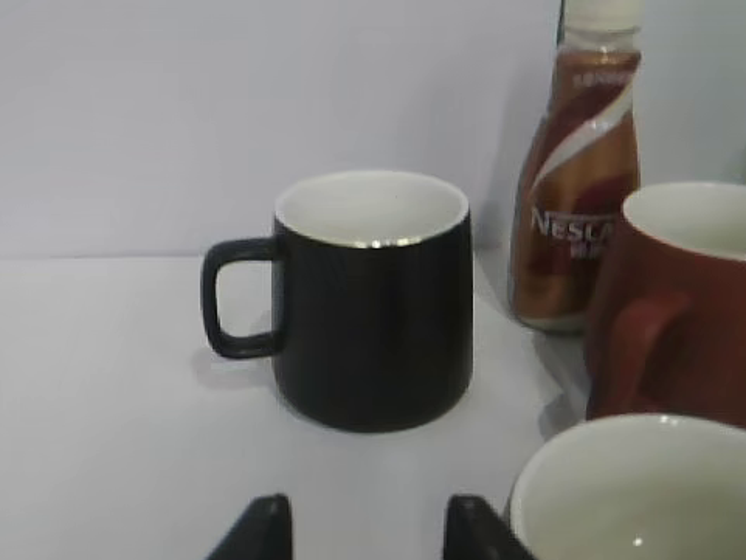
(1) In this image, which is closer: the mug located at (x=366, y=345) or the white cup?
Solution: the white cup
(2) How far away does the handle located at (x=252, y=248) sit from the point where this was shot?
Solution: 307 millimetres
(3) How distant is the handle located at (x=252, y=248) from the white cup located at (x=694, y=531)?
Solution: 190 millimetres
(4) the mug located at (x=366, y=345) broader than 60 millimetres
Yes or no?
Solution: yes
